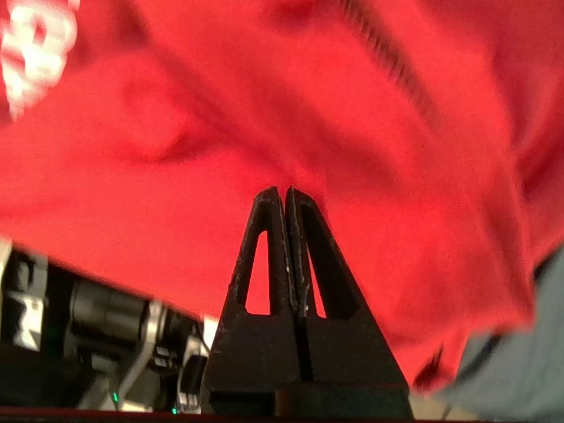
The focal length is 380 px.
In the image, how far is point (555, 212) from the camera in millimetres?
145

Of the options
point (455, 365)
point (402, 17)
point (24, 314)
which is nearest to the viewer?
point (402, 17)

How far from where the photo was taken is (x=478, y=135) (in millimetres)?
138

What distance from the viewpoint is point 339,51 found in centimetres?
13.0

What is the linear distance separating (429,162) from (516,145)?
29 mm

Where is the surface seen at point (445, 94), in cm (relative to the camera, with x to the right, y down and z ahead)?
(5.6, -4.0, 13.4)

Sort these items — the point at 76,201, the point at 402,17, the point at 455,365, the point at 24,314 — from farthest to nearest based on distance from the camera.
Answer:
1. the point at 24,314
2. the point at 455,365
3. the point at 76,201
4. the point at 402,17

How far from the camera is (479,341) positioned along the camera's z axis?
0.658 feet

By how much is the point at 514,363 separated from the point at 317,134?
16.5 cm

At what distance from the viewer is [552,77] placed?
13.0 centimetres

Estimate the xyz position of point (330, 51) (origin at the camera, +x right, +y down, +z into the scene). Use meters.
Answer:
(0.016, -0.054, 0.130)

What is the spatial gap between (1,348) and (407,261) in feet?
1.399

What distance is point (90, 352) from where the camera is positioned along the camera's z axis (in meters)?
0.643

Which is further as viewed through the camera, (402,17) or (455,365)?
(455,365)

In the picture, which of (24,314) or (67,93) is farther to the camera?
(24,314)

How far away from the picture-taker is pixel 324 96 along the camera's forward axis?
0.133m

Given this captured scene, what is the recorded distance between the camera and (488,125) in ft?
0.448

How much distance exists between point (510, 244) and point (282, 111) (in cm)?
10.0

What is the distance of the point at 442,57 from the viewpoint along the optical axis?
0.130 meters

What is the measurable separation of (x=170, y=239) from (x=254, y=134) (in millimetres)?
63

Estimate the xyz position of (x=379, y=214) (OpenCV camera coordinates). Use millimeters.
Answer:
(37, 1, 150)

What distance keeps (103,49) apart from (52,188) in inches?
2.55

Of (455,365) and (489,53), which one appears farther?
(455,365)
